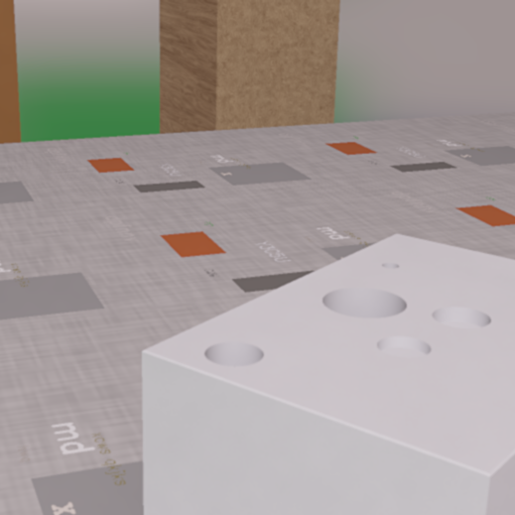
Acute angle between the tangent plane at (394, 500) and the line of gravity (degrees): 0°
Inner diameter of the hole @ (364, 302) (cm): 3cm
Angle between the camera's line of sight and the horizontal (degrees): 19°
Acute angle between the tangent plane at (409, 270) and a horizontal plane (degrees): 0°
